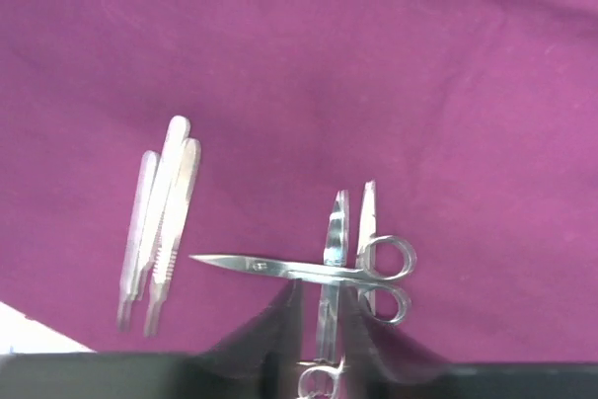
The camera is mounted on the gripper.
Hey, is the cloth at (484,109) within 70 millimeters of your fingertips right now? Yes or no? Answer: no
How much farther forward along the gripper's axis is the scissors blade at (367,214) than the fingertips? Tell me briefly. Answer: Approx. 69 millimeters.
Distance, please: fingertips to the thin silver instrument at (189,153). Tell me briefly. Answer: The thin silver instrument at (189,153) is 136 millimeters away.
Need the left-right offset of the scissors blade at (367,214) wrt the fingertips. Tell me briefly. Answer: My estimate is 26 millimeters to the right.
